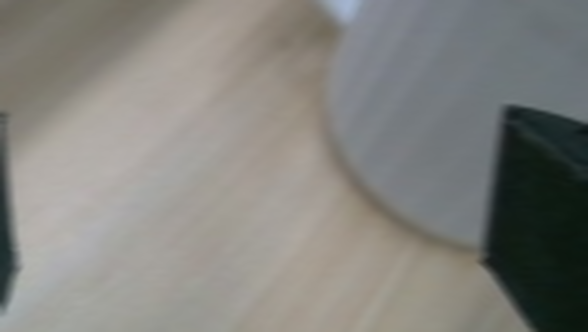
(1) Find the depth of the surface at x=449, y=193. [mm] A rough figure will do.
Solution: 179 mm
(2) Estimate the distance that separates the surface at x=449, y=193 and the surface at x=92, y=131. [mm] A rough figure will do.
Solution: 94 mm
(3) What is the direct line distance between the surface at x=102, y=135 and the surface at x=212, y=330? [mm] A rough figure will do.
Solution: 60 mm
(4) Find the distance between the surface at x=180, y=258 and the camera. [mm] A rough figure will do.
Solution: 181 mm
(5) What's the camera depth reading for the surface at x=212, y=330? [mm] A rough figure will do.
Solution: 175 mm
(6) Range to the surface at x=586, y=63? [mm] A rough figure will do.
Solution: 127 mm
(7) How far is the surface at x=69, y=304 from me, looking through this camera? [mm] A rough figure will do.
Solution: 167 mm
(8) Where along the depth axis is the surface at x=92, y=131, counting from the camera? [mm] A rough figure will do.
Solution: 189 mm
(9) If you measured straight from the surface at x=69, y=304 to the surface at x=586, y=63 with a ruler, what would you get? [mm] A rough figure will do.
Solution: 122 mm
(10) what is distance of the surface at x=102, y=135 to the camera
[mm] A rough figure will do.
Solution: 189 mm
